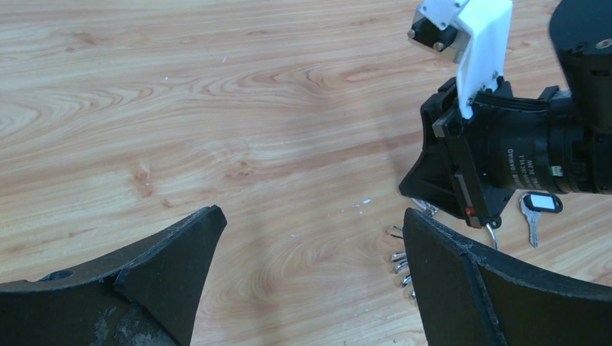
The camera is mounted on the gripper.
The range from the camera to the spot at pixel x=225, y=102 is 342 mm.
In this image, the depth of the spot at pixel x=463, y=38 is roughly 185 mm.
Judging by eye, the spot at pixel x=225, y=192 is 303 mm from the camera.
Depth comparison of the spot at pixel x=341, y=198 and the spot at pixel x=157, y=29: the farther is the spot at pixel x=157, y=29.
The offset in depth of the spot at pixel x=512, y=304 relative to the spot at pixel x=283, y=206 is -237 mm.
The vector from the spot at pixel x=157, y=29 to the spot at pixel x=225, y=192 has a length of 211 mm.
